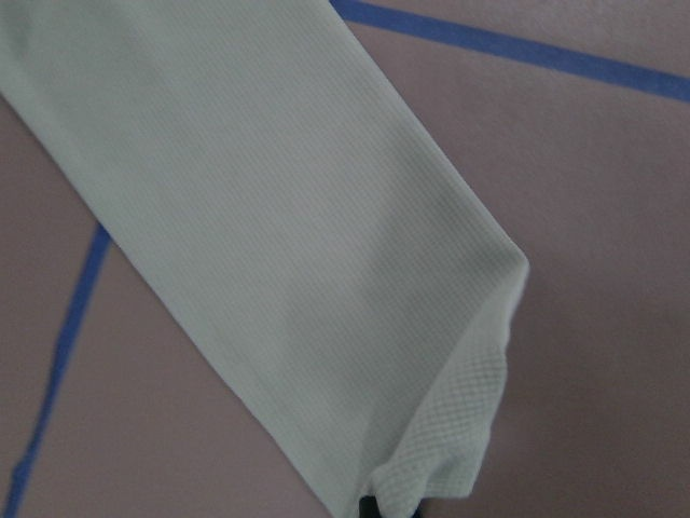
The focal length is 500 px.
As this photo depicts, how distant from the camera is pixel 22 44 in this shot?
0.261 m

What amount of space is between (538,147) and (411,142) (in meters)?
0.054

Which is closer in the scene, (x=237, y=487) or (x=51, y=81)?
(x=237, y=487)

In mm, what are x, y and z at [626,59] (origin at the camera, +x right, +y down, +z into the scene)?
(118, -83, 210)

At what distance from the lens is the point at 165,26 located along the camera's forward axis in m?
0.247

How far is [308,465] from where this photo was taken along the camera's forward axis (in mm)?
216

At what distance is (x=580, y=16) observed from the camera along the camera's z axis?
0.703ft

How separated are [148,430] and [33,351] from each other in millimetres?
71

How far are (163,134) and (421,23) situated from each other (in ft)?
0.434

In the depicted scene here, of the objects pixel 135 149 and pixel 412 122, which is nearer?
pixel 412 122

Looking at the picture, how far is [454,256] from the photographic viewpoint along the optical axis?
0.213 meters

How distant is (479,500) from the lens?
203mm

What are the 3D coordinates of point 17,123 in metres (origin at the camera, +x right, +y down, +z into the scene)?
(-0.170, -0.069, 0.257)

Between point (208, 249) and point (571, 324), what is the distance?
0.532 feet

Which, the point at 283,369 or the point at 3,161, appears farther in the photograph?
the point at 3,161

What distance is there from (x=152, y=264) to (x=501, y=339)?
0.528 ft

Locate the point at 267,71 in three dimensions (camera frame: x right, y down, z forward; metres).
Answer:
(-0.037, -0.088, 0.236)

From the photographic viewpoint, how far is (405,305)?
0.215 meters

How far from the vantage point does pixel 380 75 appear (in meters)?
0.227

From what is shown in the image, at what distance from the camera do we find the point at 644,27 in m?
0.209

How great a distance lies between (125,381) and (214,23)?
17.7cm
